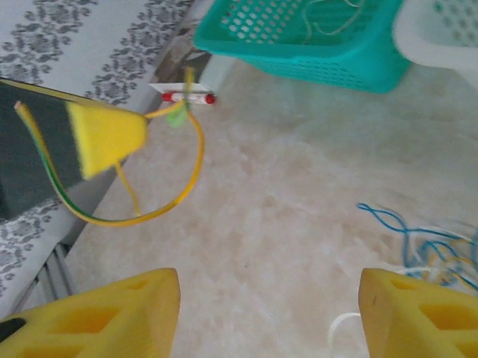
<question>Suppose someone pokes the white basket at (465, 19) so it slides right in the picture; does it go away from the centre or toward the centre of the frame?</question>
<answer>away from the centre</answer>
<question>Where, left or right, would the white basket at (465, 19) be in a left-right mirrored copy of the picture?</question>
<answer>left</answer>
